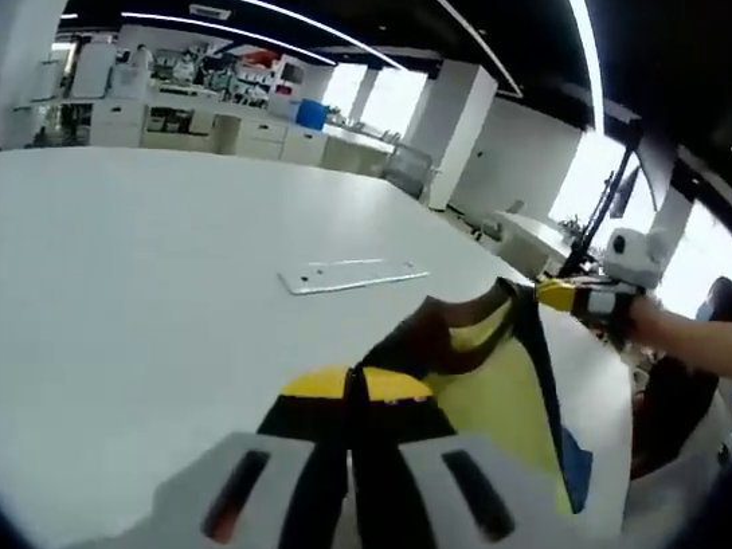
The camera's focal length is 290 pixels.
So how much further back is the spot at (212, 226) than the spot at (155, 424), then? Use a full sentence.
The depth of the spot at (212, 226) exceeds that of the spot at (155, 424) by 25.0 cm.
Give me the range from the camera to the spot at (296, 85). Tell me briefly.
The spot at (296, 85) sits 407.1 cm from the camera.
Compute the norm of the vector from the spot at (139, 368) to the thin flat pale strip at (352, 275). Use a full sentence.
The Euclidean distance from the spot at (139, 368) to the thin flat pale strip at (352, 275) measures 31.8 cm.
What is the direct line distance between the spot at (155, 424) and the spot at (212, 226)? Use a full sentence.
The distance of the spot at (155, 424) from the spot at (212, 226) is about 32.5 cm.
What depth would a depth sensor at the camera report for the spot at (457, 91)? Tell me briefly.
The spot at (457, 91) sits 349.6 cm from the camera.
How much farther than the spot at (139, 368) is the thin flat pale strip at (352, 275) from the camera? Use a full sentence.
The camera's distance to the thin flat pale strip at (352, 275) is greater than its distance to the spot at (139, 368) by 25.7 cm.
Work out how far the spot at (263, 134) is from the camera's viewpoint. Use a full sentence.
The distance between the lens and the spot at (263, 134) is 186.9 cm.
